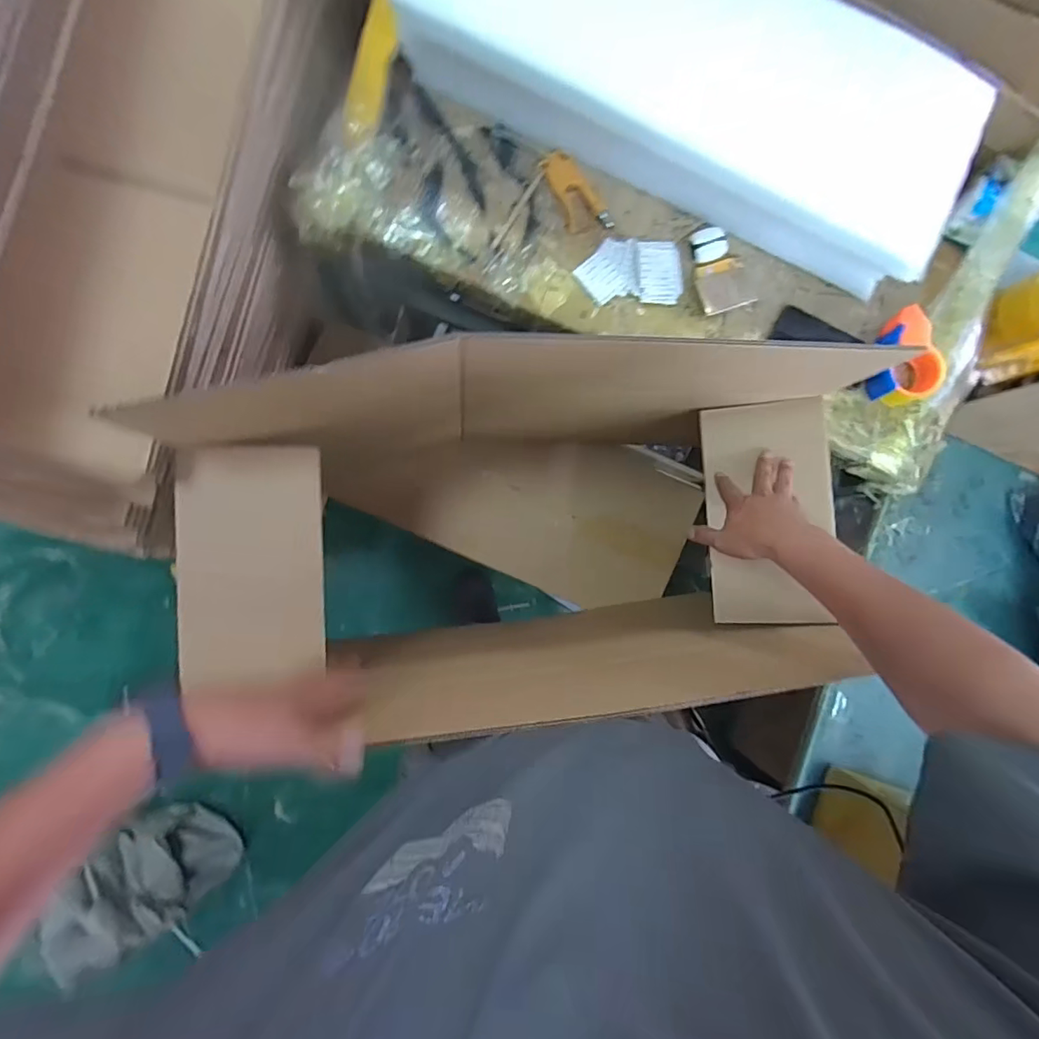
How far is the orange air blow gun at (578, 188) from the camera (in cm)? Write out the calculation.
Opposite edges: (554, 152), (590, 229)
True size: about 13.3 cm
Apparent size = sqrt((590 - 554)^2 + (229 - 152)^2) = 85 px
Focal length: about 510 px
Distance = focal length * true size / apparent size = 510 * 13.3 / 85 = 79.8 cm
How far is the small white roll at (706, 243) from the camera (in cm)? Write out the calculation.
Opposite edges: (689, 245), (729, 245)
True size: about 6.2 cm
Apparent size = 729 - 689 = 40 px
Distance = focal length * true size / apparent size = 510 * 6.2 / 40 = 79.0 cm
